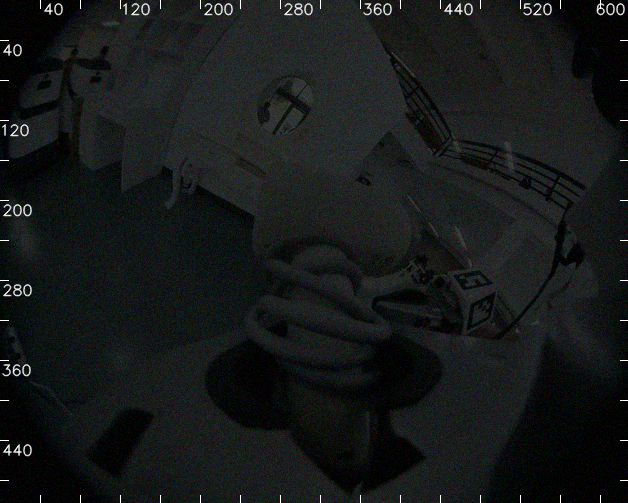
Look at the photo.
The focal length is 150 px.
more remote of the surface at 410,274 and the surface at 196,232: surface at 410,274
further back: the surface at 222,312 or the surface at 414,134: surface at 414,134
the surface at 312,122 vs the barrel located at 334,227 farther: surface at 312,122
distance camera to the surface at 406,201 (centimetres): 489.3
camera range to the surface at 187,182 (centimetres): 121.2
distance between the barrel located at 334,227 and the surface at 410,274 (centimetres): 719.4
